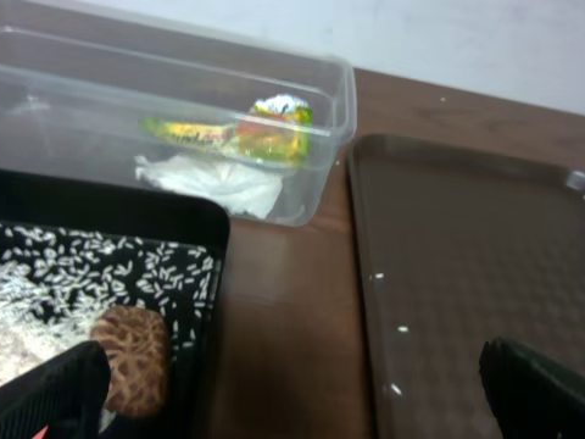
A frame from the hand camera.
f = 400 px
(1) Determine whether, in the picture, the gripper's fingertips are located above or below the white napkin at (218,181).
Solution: below
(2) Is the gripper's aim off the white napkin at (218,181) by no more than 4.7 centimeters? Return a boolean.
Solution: false
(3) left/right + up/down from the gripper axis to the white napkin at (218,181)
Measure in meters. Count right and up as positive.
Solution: (-0.057, -0.030)
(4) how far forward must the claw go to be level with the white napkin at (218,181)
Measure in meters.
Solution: 0.204
